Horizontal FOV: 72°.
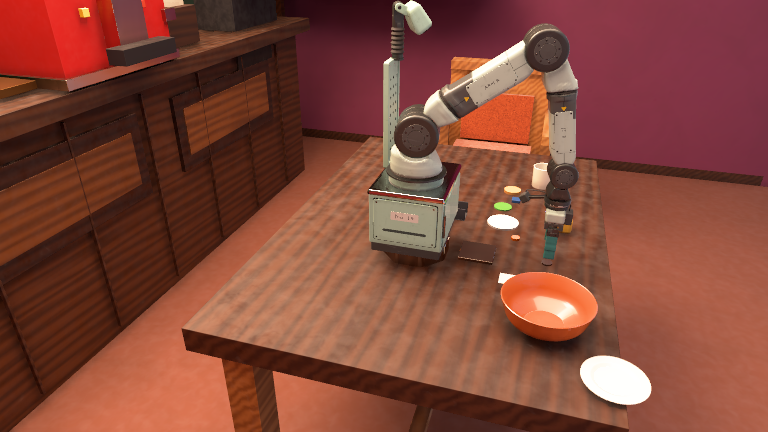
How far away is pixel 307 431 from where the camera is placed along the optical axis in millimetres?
1959

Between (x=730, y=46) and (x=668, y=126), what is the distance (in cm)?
62.9

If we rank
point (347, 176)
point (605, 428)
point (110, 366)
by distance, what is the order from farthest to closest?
point (110, 366) → point (347, 176) → point (605, 428)

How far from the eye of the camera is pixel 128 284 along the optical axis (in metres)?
2.445

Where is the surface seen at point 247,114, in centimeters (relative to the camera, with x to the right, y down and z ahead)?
(-81.2, -60.4, 317.3)

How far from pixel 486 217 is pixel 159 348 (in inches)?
61.38

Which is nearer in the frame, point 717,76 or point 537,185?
point 537,185

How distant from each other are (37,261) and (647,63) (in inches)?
150.11

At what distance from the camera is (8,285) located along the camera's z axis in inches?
73.62

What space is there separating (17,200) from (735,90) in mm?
4190

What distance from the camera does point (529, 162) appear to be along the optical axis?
221.7 cm

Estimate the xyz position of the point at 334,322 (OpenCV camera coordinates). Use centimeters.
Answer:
(-12.0, 25.9, 129.8)

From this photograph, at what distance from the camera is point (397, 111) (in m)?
1.547

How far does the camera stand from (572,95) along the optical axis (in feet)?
4.182

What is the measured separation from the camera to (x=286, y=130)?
3751 mm

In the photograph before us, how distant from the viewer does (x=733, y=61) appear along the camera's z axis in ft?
11.802

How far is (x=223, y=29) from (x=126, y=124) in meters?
1.083

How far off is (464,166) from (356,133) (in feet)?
8.548

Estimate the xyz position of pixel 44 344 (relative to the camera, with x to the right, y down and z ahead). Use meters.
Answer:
(-1.304, 0.494, 2.049)

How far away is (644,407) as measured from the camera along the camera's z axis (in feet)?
6.771

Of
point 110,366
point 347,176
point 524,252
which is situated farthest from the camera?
point 110,366

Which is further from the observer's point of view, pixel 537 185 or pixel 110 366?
pixel 110 366

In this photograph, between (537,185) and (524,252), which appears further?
(537,185)
